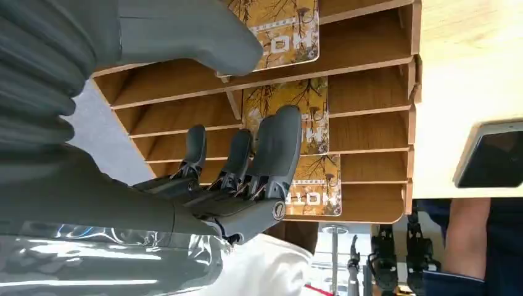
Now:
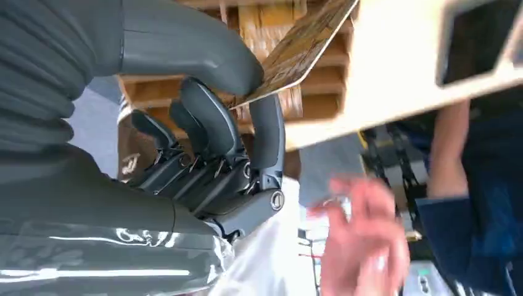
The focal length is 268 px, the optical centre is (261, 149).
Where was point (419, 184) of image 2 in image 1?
[423, 237]
